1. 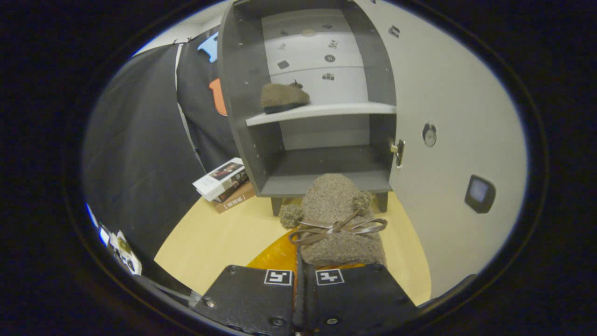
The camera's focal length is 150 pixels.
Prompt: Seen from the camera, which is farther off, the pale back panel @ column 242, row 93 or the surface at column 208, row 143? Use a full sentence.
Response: In this photo, of the pale back panel @ column 242, row 93 and the surface at column 208, row 143, the more distant one is the surface at column 208, row 143.

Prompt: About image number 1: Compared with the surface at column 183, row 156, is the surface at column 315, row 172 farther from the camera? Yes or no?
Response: no

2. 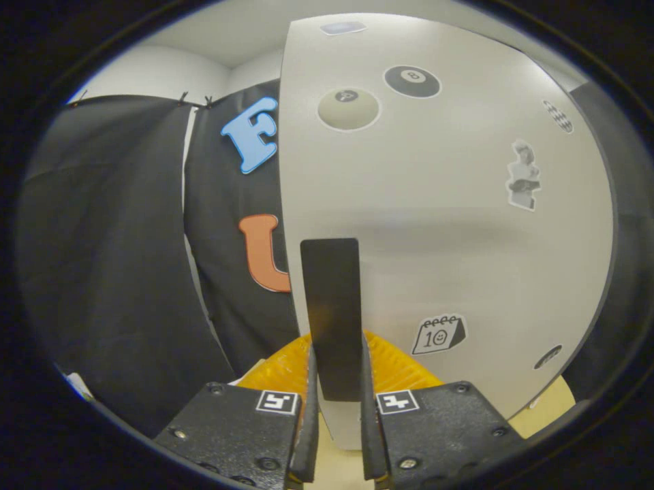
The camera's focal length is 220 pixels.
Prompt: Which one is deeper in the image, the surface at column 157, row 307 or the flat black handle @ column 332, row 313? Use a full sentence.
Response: Depth comparison of the flat black handle @ column 332, row 313 and the surface at column 157, row 307: the farther is the surface at column 157, row 307.

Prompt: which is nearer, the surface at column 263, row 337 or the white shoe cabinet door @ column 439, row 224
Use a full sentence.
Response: In the comparison between the surface at column 263, row 337 and the white shoe cabinet door @ column 439, row 224, the closer to the camera is the white shoe cabinet door @ column 439, row 224.

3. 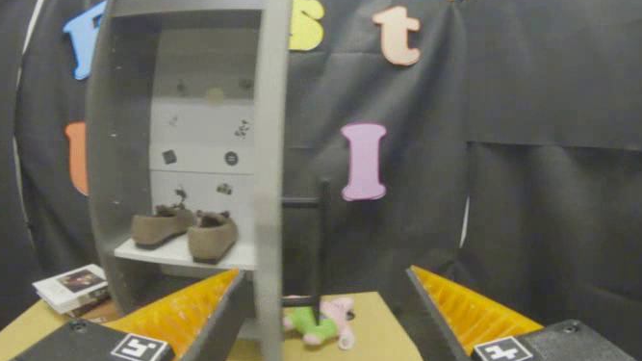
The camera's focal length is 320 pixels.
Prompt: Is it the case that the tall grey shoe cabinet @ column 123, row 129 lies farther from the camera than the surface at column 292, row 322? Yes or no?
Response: no

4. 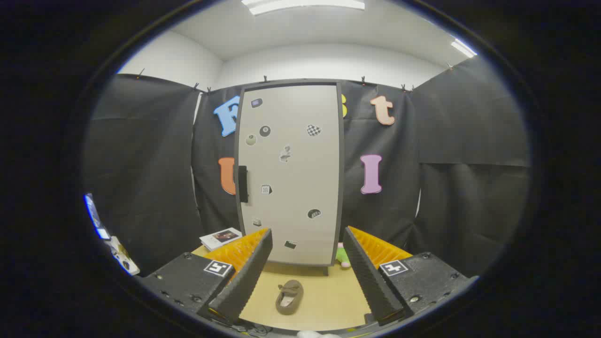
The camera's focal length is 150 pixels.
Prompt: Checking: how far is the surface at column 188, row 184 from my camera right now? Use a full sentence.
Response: In this image, the depth of the surface at column 188, row 184 is roughly 1041 millimeters.

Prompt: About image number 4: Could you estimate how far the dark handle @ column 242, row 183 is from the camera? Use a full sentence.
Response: The dark handle @ column 242, row 183 appears at a camera distance of 498 millimeters.

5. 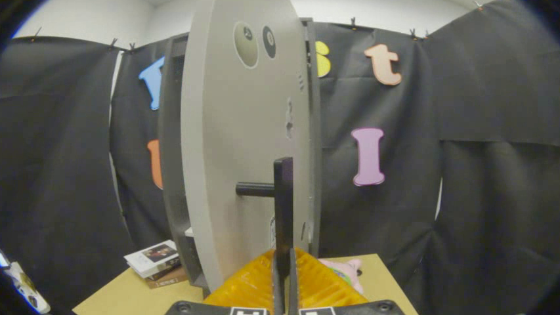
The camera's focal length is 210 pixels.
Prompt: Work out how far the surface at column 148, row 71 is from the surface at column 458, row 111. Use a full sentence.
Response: The real-world distance between the surface at column 148, row 71 and the surface at column 458, row 111 is approximately 1529 millimeters.

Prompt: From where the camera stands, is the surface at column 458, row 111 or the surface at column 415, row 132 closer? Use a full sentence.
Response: Depth-wise, of the surface at column 458, row 111 and the surface at column 415, row 132, the nearer is the surface at column 458, row 111.

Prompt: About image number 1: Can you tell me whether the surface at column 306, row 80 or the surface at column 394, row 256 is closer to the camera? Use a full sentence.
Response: Checking the surface at column 306, row 80 against the surface at column 394, row 256, the one with less depth is the surface at column 394, row 256.

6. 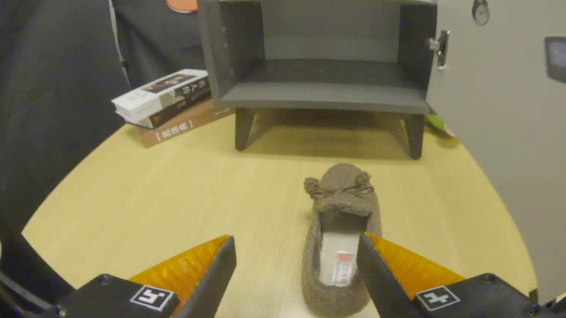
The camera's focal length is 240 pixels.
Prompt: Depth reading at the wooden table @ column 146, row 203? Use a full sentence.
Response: The distance from the camera to the wooden table @ column 146, row 203 is 345 millimeters.

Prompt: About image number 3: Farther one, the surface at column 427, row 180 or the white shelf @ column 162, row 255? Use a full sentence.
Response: Looking at the surface at column 427, row 180 and the white shelf @ column 162, row 255, the one further back is the surface at column 427, row 180.

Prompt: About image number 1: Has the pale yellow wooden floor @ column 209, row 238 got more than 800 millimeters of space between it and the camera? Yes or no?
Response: no

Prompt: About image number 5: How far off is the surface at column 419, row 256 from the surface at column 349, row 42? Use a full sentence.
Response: Taking depth into account, the surface at column 349, row 42 and the surface at column 419, row 256 are 1416 millimeters apart.

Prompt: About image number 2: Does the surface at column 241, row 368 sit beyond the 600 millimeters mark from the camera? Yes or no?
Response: yes

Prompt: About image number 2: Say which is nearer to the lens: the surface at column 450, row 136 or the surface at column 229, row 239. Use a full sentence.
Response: Of the two, the surface at column 450, row 136 and the surface at column 229, row 239, the one nearest the camera is the surface at column 450, row 136.

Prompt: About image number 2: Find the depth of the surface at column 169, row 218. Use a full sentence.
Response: The distance between the lens and the surface at column 169, row 218 is 799 millimeters.

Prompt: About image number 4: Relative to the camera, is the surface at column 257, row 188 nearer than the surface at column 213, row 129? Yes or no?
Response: yes

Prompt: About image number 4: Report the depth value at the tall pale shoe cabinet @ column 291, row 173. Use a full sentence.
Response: Seen from the camera, the tall pale shoe cabinet @ column 291, row 173 lies at a depth of 468 millimeters.

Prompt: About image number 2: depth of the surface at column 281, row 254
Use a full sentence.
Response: Measured from the camera, the surface at column 281, row 254 is 782 millimeters away.

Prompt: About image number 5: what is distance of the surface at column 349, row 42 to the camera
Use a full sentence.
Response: Looking through the camera, the surface at column 349, row 42 is about 920 millimeters away.

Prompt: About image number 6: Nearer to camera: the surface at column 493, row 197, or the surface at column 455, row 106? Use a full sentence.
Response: Of the surface at column 493, row 197 and the surface at column 455, row 106, the one in front from the camera's view is the surface at column 455, row 106.

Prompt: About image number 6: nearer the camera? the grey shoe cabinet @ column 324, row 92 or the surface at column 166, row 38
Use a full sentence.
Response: Of the grey shoe cabinet @ column 324, row 92 and the surface at column 166, row 38, the shallower in depth is the grey shoe cabinet @ column 324, row 92.

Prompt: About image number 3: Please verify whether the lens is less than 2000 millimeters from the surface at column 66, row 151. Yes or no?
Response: yes

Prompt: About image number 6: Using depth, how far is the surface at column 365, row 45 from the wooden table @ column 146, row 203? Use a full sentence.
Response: The surface at column 365, row 45 and the wooden table @ column 146, row 203 are 592 millimeters apart.

